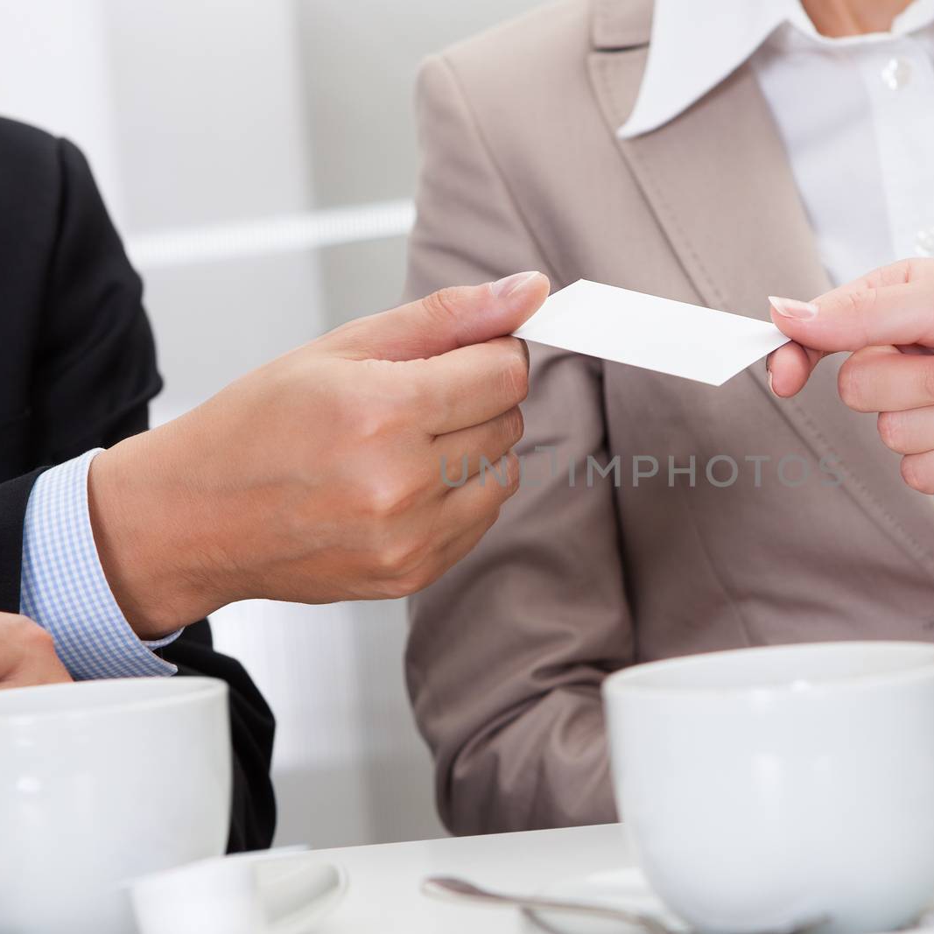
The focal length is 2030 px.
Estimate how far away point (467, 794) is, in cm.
81.6
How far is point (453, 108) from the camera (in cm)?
86.4
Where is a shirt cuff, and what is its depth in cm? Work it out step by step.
Location: (78, 583)
Edge pixels: (38, 476), (111, 675)
Span in pixels = sqrt((111 - 38)^2 + (675 - 476)^2) = 212 px
True span: about 6.8 cm
Distance from the camera = focal length * true span / span in pixels = 2030 * 6.8 / 212 = 65.1 cm
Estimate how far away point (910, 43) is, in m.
0.85
